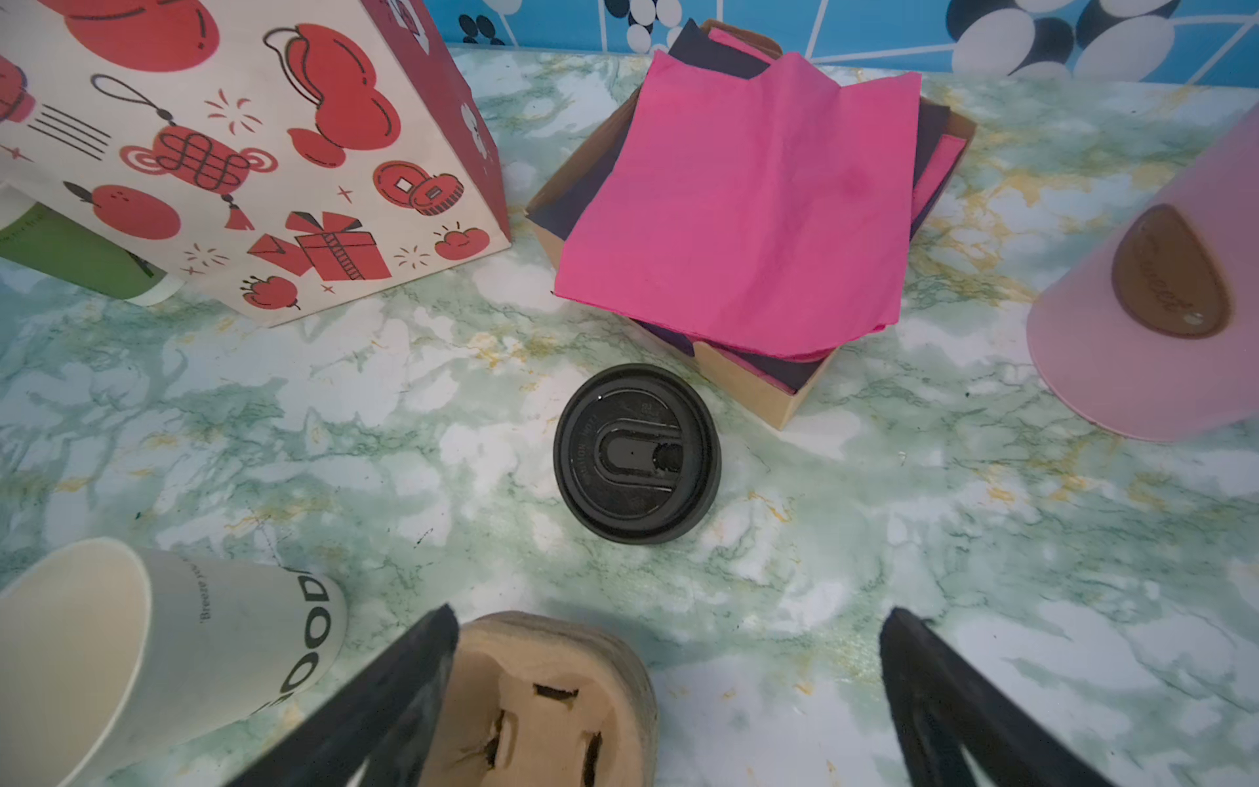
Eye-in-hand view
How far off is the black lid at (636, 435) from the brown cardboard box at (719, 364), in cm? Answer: 6.0 cm
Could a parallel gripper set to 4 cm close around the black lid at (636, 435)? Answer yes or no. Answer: No
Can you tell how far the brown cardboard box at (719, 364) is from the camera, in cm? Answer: 24.5 cm
